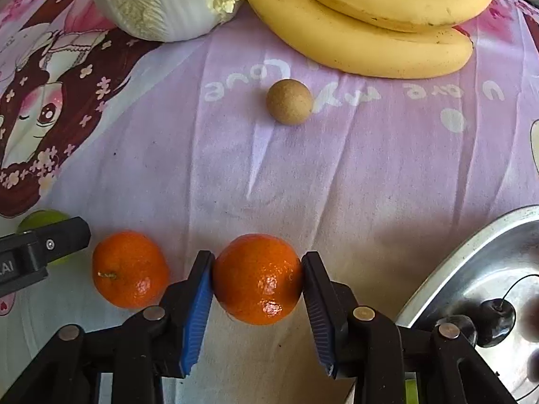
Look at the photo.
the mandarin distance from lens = 0.099 m
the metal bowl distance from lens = 0.104 m
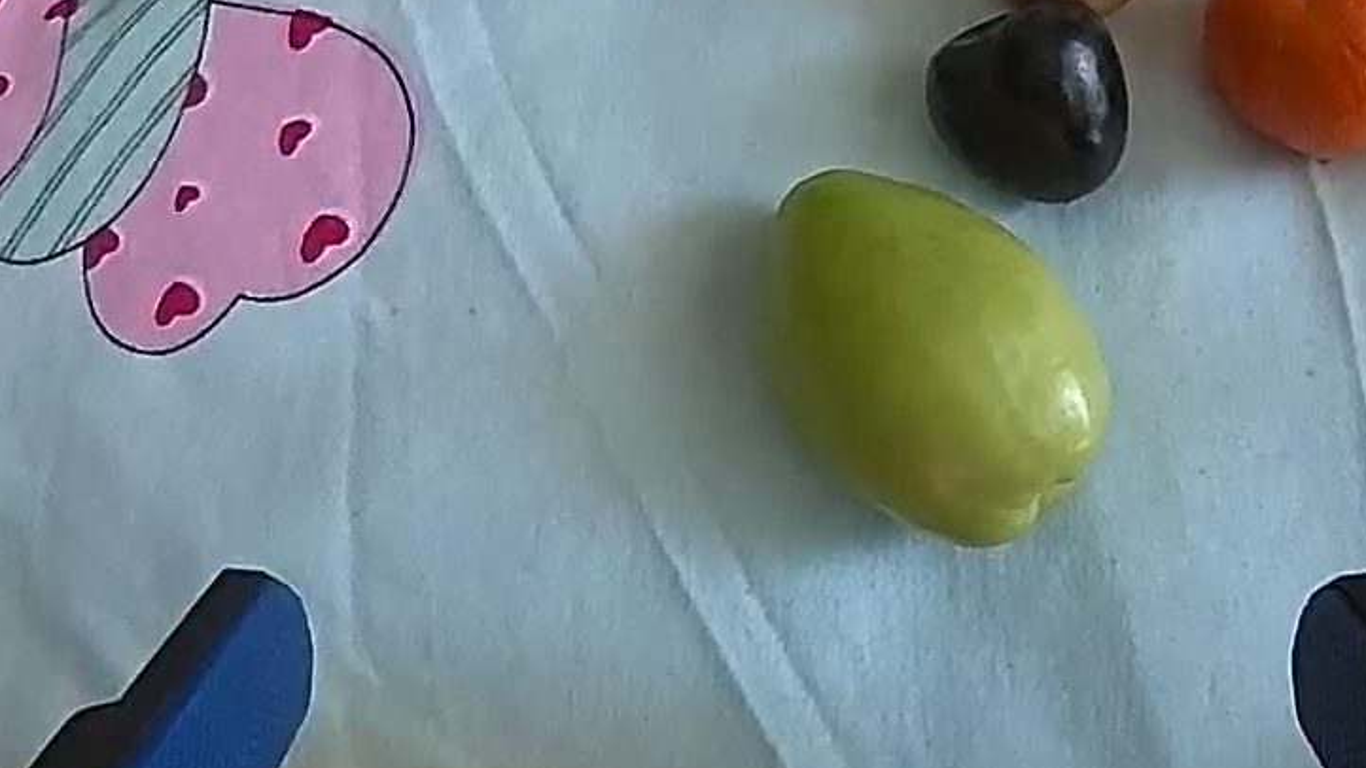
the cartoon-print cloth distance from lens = 0.152 m
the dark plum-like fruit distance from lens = 0.156 m
